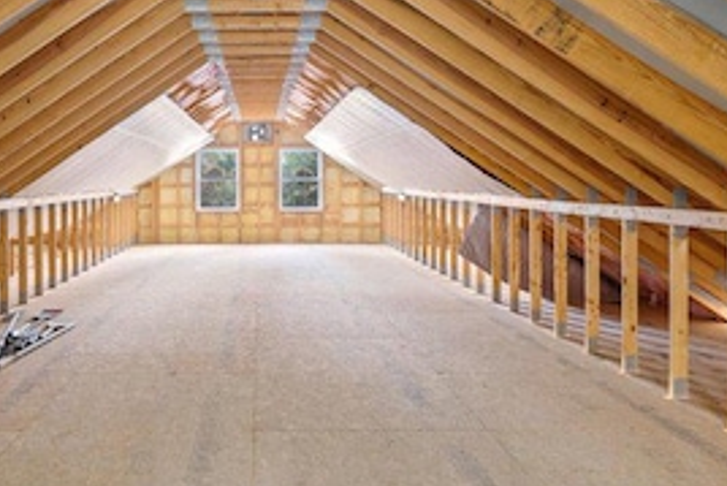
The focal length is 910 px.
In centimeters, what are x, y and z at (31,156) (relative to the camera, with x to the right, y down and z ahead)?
(-296, -77, 777)

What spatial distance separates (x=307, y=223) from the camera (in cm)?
1721

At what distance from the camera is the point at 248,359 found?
5.71 m

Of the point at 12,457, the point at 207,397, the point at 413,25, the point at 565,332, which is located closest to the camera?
the point at 12,457

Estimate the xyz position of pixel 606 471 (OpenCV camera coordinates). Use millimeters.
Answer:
(922, 878, 3783)

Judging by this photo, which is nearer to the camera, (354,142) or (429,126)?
(429,126)

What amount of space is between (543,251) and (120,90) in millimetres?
5297

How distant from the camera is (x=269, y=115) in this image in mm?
13851

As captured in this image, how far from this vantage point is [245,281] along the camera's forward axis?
1028cm

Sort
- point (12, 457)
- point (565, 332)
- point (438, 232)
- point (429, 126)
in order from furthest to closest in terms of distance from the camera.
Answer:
point (438, 232) → point (429, 126) → point (565, 332) → point (12, 457)

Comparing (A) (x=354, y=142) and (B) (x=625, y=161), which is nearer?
(B) (x=625, y=161)

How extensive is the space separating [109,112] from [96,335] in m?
3.01

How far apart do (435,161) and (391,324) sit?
335cm

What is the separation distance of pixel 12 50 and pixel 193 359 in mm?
2175

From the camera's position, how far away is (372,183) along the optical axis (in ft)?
55.0

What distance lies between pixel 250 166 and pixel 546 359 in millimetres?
11687

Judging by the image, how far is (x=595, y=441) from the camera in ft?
13.8

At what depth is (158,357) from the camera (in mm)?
5728

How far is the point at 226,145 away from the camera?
16877 millimetres

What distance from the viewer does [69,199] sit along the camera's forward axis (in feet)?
33.7

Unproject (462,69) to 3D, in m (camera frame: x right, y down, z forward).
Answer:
(0.59, -1.08, 5.74)

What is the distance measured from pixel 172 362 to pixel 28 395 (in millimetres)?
1062

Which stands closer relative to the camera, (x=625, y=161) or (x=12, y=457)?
(x=12, y=457)
